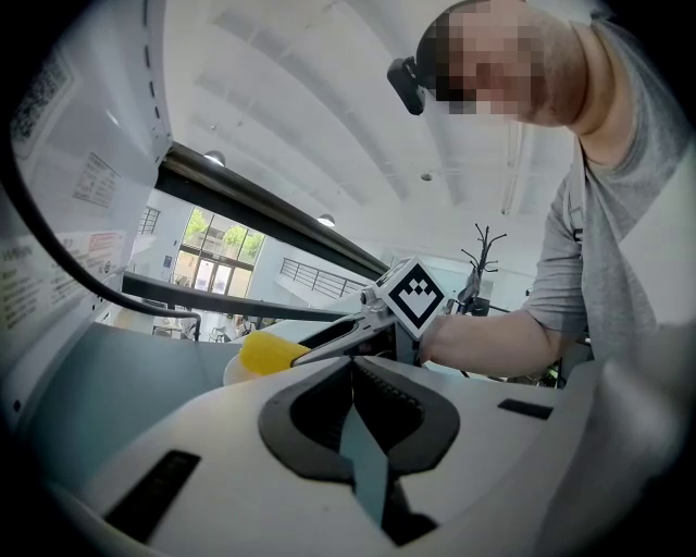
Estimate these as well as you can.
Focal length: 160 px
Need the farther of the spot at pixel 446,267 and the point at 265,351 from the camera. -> The spot at pixel 446,267.
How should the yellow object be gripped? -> Close the jaws gently around its middle and avoid squeezing too hard.
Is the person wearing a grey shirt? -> Yes, a grey one.
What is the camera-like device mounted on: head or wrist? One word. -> Head
